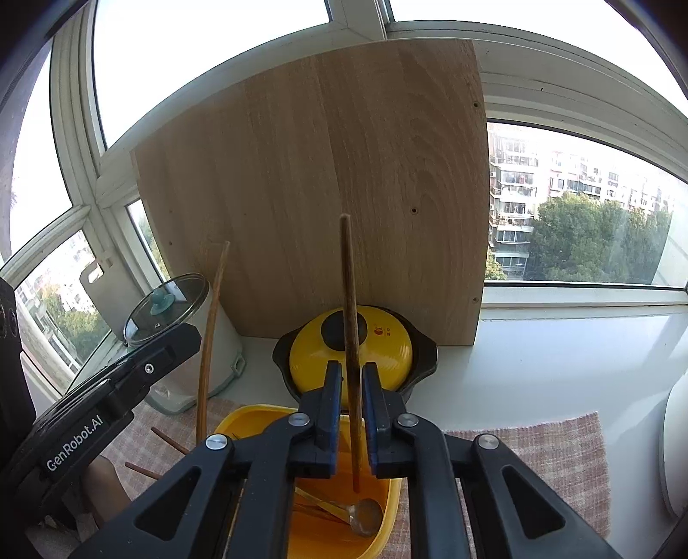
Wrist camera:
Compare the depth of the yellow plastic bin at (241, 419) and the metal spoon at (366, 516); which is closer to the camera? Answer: the metal spoon
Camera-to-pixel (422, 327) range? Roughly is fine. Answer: 375 millimetres
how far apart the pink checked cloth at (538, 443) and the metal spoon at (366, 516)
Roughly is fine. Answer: 229 millimetres
